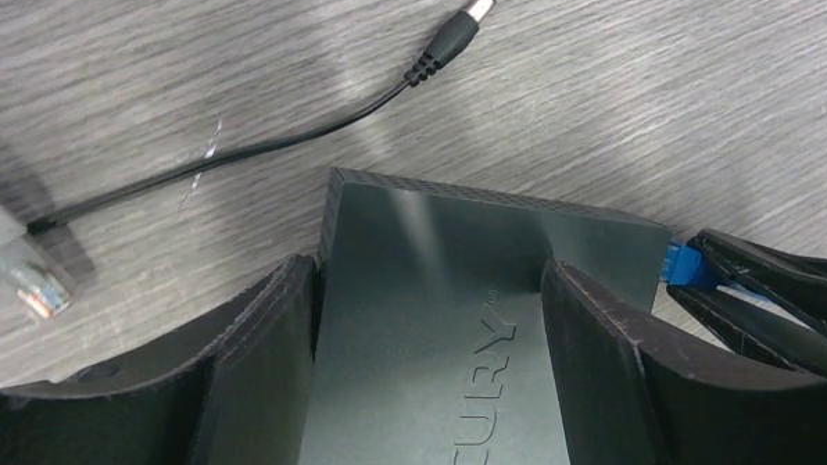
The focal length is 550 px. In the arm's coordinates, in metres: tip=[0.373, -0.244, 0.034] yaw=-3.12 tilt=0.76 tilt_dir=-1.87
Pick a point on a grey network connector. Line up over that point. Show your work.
Grey network connector: at (31, 271)
Where the gripper would land: (433, 270)
Gap right in the image ≈ -0.099 m
Gap up in the image ≈ 0.005 m
Image right, in the arm's axes = (cos(yaw), sin(yaw)) = (cos(-3.12), sin(-3.12)) = (-1.000, -0.022)
Image up, in the arm's axes = (-sin(yaw), cos(yaw)) = (0.022, -1.000)
Move = gap right × image right + gap up × image up = -0.099 × (-1.000, -0.022) + 0.005 × (0.022, -1.000) = (0.099, -0.003) m
Target = tip + move = (0.373, -0.244) + (0.099, -0.003) = (0.472, -0.247) m
Length of the move = √(0.099² + (-0.003)²) = 0.099 m
Lined up to begin with (within 0.02 m)? 0.099 ≥ 0.02, so no
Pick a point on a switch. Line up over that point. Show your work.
Switch: at (444, 229)
Where the gripper would land: (433, 270)
Gap right in the image ≈ -0.001 m
Gap up in the image ≈ 0.014 m
Image right, in the arm's axes = (cos(yaw), sin(yaw)) = (cos(-3.12), sin(-3.12)) = (-1.000, -0.022)
Image up, in the arm's axes = (-sin(yaw), cos(yaw)) = (0.022, -1.000)
Move = gap right × image right + gap up × image up = -0.001 × (-1.000, -0.022) + 0.014 × (0.022, -1.000) = (0.001, -0.014) m
Target = tip + move = (0.373, -0.244) + (0.001, -0.014) = (0.374, -0.258) m
Length of the move = √(0.001² + (-0.014)²) = 0.014 m
Lined up to begin with (within 0.02 m)? 0.014 < 0.02, so yes
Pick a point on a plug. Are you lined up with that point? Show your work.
Plug: at (680, 264)
Where the gripper would land: (433, 270)
Gap right in the image ≈ 0.083 m
Gap up in the image ≈ -0.006 m
Image right, in the arm's axes = (cos(yaw), sin(yaw)) = (cos(-3.12), sin(-3.12)) = (-1.000, -0.022)
Image up, in the arm's axes = (-sin(yaw), cos(yaw)) = (0.022, -1.000)
Move = gap right × image right + gap up × image up = 0.083 × (-1.000, -0.022) + (-0.006) × (0.022, -1.000) = (-0.083, 0.004) m
Target = tip + move = (0.373, -0.244) + (-0.083, 0.004) = (0.290, -0.240) m
Length of the move = √((-0.083)² + 0.004²) = 0.083 m
Lined up (within 0.02 m)? 0.083 ≥ 0.02, so no
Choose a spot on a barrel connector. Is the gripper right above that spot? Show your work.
Barrel connector: at (451, 35)
Where the gripper would land: (433, 270)
Gap right in the image ≈ 0.007 m
Gap up in the image ≈ 0.064 m
Image right, in the arm's axes = (cos(yaw), sin(yaw)) = (cos(-3.12), sin(-3.12)) = (-1.000, -0.022)
Image up, in the arm's axes = (-sin(yaw), cos(yaw)) = (0.022, -1.000)
Move = gap right × image right + gap up × image up = 0.007 × (-1.000, -0.022) + 0.064 × (0.022, -1.000) = (-0.006, -0.064) m
Target = tip + move = (0.373, -0.244) + (-0.006, -0.064) = (0.367, -0.308) m
Length of the move = √((-0.006)² + (-0.064)²) = 0.064 m
Lined up (within 0.02 m)? 0.064 ≥ 0.02, so no
